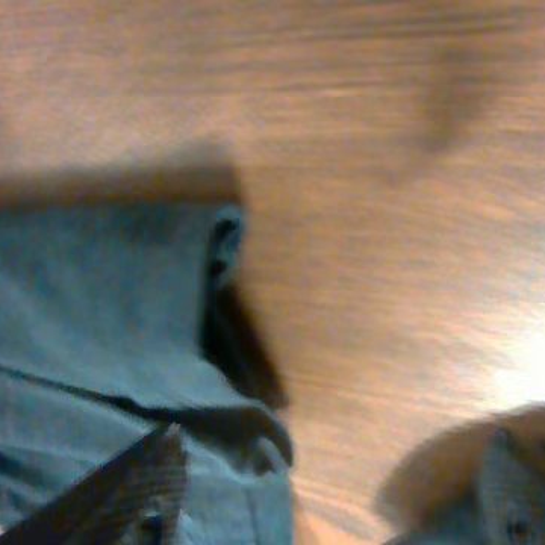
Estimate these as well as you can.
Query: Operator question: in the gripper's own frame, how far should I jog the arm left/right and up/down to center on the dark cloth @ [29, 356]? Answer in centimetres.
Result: Left 11.9 cm and down 3.9 cm
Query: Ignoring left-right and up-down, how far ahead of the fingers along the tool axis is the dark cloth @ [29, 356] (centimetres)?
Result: 8.7 cm
